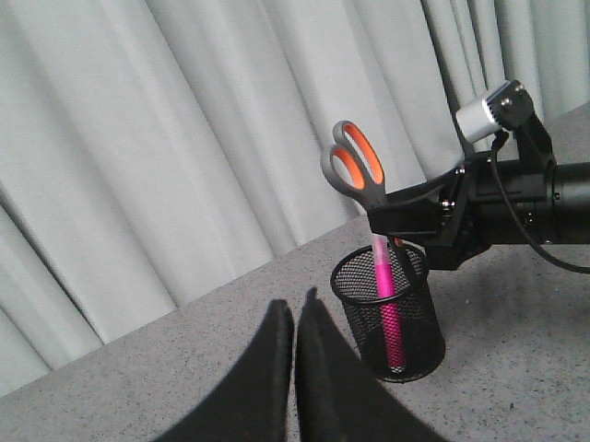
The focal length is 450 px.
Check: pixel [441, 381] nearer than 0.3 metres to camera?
No
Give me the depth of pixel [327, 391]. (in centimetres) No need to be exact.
7 centimetres
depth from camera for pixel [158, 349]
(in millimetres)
578 millimetres
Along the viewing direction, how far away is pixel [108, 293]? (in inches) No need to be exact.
24 inches
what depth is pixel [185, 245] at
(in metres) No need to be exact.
0.66 metres
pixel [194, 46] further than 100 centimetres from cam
No
